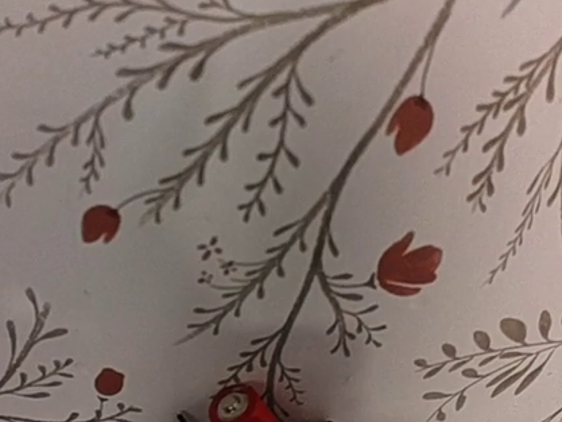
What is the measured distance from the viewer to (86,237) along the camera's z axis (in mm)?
65

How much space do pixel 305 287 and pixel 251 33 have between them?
0.133 feet

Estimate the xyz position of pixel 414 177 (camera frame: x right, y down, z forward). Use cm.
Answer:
(2.0, -0.5, 6.6)

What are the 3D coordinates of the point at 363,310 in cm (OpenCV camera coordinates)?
(1.4, 1.7, 7.8)

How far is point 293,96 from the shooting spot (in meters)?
0.058

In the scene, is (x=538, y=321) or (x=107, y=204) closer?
(x=107, y=204)

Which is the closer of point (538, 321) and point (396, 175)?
point (396, 175)

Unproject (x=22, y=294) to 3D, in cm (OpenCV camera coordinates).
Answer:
(-4.4, 1.4, 6.9)

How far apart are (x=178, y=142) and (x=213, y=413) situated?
5.2 cm

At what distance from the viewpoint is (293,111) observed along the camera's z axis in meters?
0.059

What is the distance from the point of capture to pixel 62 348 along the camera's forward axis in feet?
0.248

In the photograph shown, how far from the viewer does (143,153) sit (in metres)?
0.060

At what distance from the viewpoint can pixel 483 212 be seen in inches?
2.78

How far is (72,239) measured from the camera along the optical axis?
65mm

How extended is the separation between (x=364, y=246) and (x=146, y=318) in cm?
3.8

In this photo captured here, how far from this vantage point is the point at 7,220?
0.062 m

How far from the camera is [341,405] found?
9.1 centimetres

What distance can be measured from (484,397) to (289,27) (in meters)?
0.093

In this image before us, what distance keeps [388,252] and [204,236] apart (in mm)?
29
